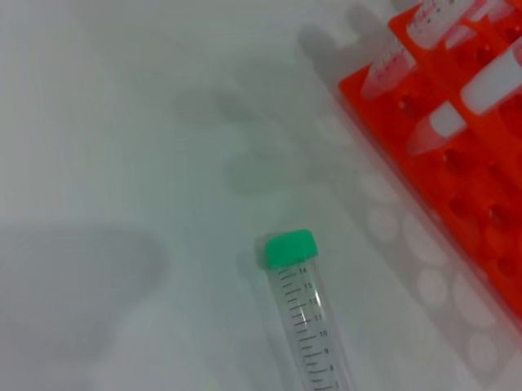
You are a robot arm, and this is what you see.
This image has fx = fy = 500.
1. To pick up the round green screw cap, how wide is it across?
~1.2 cm
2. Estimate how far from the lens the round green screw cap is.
~18.6 cm
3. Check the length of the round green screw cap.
~2.0 cm
